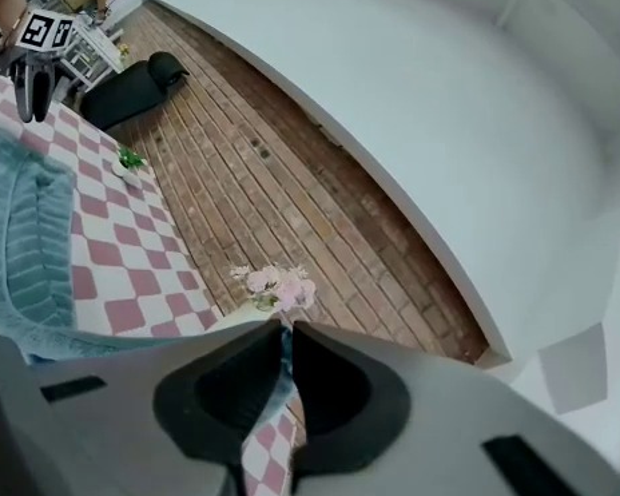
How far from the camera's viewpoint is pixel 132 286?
35.3 centimetres

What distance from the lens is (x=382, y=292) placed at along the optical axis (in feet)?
2.058

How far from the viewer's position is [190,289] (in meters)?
0.559

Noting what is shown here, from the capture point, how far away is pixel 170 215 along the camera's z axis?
0.678 metres

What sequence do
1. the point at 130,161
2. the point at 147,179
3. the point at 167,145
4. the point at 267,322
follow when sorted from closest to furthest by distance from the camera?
the point at 267,322 → the point at 130,161 → the point at 147,179 → the point at 167,145

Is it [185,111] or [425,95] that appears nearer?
[425,95]

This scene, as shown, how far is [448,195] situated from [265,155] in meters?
0.626

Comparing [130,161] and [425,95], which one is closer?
[130,161]

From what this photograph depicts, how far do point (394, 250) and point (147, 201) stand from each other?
2.852ft

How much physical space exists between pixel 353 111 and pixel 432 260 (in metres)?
0.542

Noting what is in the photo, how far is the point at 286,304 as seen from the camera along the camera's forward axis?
445 millimetres

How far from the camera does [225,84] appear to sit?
753 millimetres

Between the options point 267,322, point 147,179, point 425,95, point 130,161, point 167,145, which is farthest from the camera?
point 167,145

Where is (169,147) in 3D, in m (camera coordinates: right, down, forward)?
(-0.645, -0.450, 0.727)

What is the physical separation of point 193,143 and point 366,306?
93.9cm

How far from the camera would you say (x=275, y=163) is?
690 millimetres

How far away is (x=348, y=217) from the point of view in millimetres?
657

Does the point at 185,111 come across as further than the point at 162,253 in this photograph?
Yes

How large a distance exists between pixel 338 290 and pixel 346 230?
7.61 inches

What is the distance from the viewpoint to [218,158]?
70.5 cm

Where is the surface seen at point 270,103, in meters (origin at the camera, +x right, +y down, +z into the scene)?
(-0.161, -0.615, 0.722)

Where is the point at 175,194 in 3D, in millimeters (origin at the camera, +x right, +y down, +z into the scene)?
(-545, -209, 698)

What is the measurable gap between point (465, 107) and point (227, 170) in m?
0.915
